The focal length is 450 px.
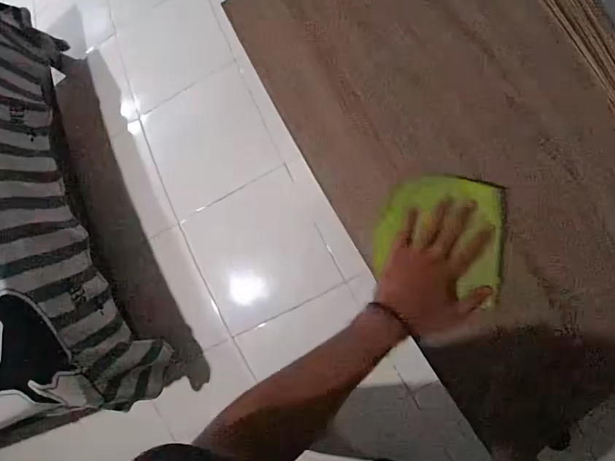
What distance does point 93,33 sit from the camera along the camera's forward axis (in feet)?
5.241

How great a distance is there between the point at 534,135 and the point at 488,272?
19.3 cm

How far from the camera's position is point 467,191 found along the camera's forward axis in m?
0.543

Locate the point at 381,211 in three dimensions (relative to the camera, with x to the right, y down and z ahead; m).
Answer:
(0.094, -0.024, 0.563)

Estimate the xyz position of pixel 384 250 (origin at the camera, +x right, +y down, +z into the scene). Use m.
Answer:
(0.094, 0.025, 0.552)

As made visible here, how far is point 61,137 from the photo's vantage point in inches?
56.87

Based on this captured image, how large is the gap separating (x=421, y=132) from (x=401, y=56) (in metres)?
0.110

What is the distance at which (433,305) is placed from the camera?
0.539 metres

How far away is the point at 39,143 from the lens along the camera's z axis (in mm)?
1277

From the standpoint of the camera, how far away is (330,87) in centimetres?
58.2

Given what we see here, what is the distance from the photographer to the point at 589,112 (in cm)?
50.8

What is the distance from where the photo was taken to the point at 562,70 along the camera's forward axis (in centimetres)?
52.1

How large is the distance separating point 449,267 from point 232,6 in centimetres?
49.2

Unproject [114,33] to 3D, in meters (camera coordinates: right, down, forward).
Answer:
(-0.811, -0.743, 1.565)

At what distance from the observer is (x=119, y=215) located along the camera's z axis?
144.2 cm
